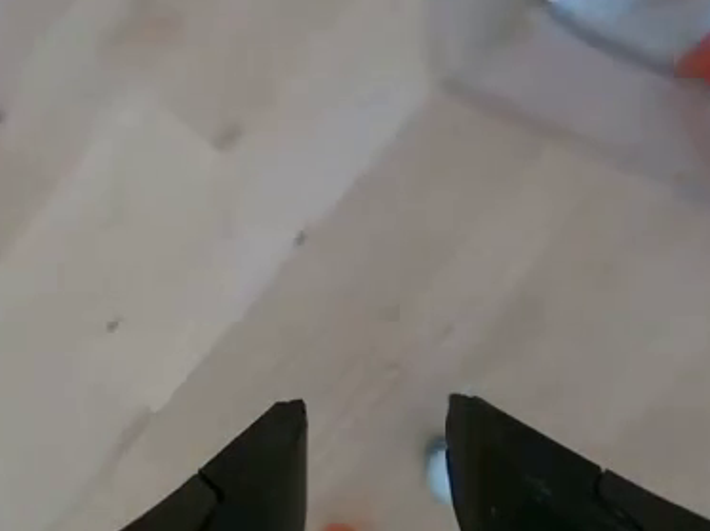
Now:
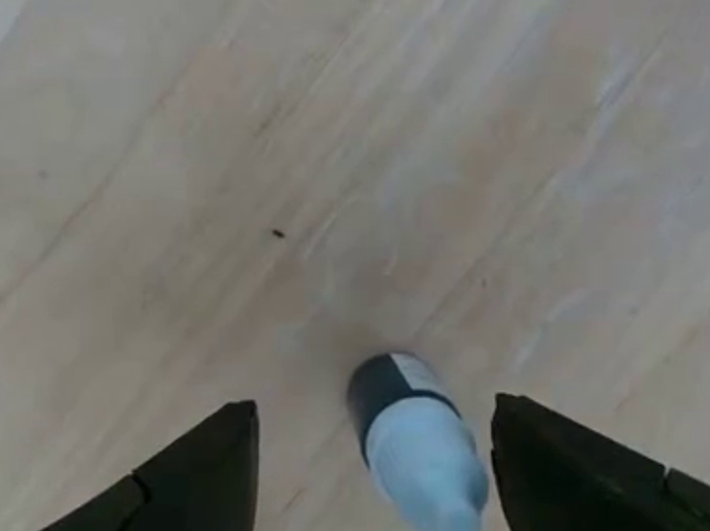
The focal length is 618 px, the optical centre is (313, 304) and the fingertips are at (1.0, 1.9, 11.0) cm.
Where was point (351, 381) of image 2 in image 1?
[425, 445]
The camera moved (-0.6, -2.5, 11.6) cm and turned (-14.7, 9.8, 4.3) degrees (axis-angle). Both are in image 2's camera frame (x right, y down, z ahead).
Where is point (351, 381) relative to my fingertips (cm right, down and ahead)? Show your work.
In image 1: (425, 445)
Lens distortion: small
Corrected for the turn = (425, 445) rotated by (14.7, -9.8, -4.3) degrees = (320, 278)
Disparity in y = 278 − 381 = -103 px
Pixels from centre = 278 − 304 = -26 px
Depth = (focal length × move down − pixels from centre × move ahead) / disparity = (618 × (-2.5) − (-26) × 11.6) / (-103) = (-1545 − (-301.6)) / (-103) = -1243.4 / (-103) = 12.1 cm
Right of the camera = (x − centre x) × depth / focal length = (351 − 313) × 12.1 / 618 = 0.7 cm
Down from the camera = (y − centre y) × depth / focal length = (381 − 304) × 12.1 / 618 = 1.5 cm
Offset = (right, down, depth) − fingertips = (0.7, 1.5, 12.1) − (1.0, 1.9, 11.0) = (-0.3, -0.4, 1.1) cm
Would closing now pinch that exact spot? maybe
